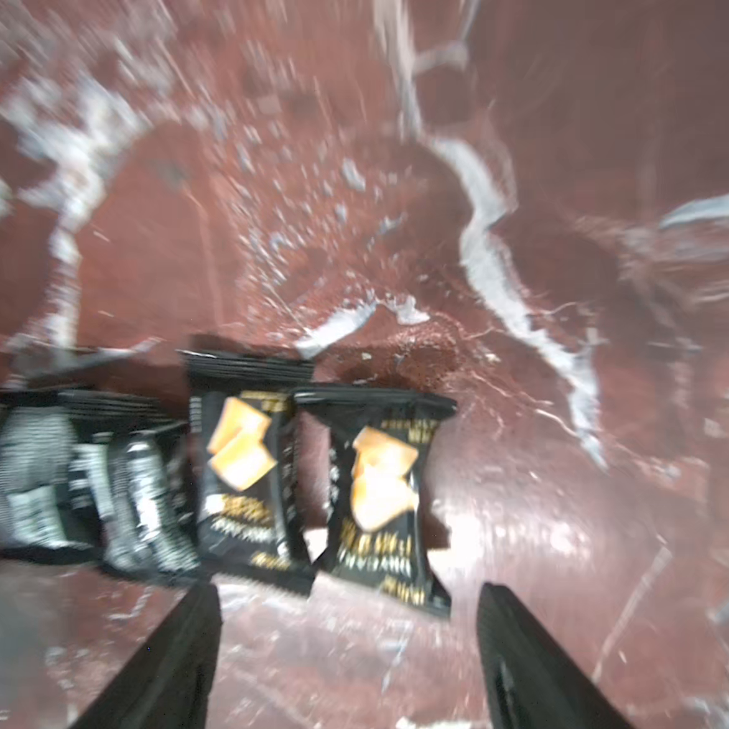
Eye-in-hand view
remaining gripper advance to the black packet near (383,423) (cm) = 5
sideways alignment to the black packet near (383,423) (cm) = right: 1
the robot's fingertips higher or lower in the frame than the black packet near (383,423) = lower
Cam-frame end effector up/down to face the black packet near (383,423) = up
